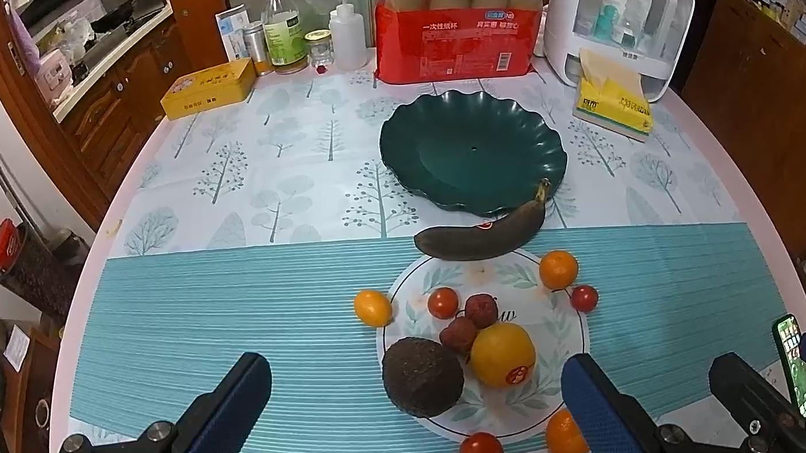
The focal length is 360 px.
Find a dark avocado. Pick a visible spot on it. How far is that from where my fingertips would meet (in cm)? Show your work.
Where the fingertips would meet: at (411, 349), depth ~ 13.1 cm
Dark avocado: at (423, 377), depth ~ 24.0 cm
Ahead = object depth - fingertip depth = 24.0 - 13.1 = 10.9 cm
Right of the fingertips ~ 0.8 cm
Down from the fingertips ~ 4.9 cm
Straight-line distance = sqrt(ahead**2 + right**2 + down**2) = sqrt(10.9**2 + 0.8**2 + 4.9**2) = 12.0 cm
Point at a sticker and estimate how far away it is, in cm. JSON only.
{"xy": [517, 375], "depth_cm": 25.9}
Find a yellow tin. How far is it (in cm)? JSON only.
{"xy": [209, 88], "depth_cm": 51.6}
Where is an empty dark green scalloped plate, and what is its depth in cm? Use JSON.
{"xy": [472, 151], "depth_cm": 44.4}
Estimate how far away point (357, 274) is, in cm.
35.3
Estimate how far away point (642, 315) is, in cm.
32.0
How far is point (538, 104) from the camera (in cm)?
52.5
